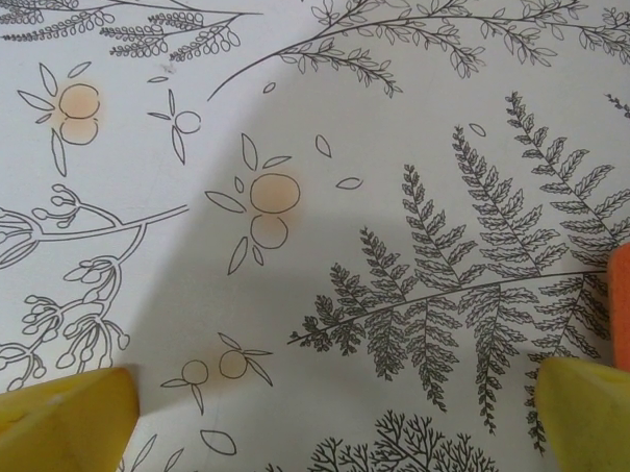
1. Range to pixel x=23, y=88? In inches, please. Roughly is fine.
4 inches.
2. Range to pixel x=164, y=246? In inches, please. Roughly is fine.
4 inches.
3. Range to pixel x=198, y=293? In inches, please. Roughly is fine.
4 inches.
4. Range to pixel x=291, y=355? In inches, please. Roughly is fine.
4 inches.
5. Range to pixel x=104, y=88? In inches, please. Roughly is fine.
4 inches.
